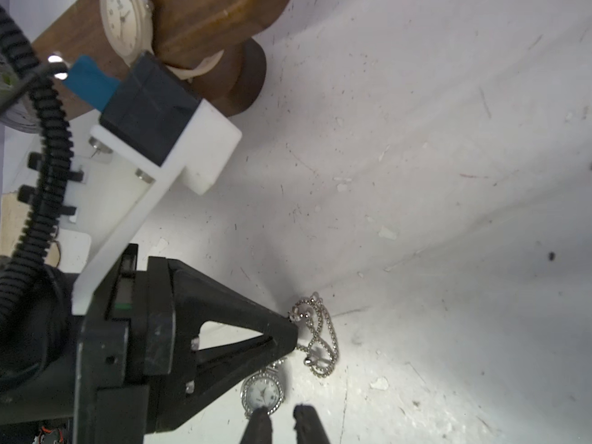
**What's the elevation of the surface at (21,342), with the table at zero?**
It's 12.6 cm up.

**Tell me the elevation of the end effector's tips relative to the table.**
The drop is 8.4 cm.

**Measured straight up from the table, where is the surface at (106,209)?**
Its height is 10.7 cm.

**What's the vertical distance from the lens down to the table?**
The camera is at 16.4 cm.

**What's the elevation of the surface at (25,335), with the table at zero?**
It's 12.5 cm up.

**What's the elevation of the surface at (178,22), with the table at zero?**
Its height is 7.9 cm.

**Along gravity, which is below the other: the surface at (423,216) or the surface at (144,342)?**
The surface at (423,216) is lower.

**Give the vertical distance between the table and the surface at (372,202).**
Its height is 0.0 cm.

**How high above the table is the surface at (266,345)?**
Its height is 2.4 cm.

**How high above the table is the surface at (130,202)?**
It's 10.2 cm up.

